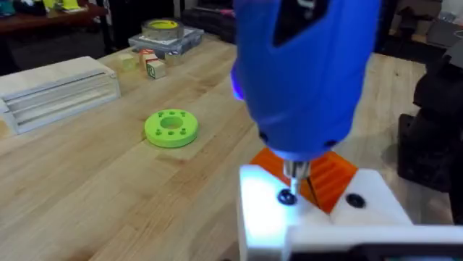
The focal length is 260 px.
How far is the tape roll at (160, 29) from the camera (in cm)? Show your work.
Actual size ≈ 10.8 cm
Endpoints: (142, 29), (182, 29)
Apparent size = 182 − 142 = 40 px
Depth = focal length × actual size / apparent size = 260 × 10.8 / 40 = 70.2 cm
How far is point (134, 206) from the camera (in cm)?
32.8
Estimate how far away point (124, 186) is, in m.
0.352
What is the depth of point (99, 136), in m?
0.429
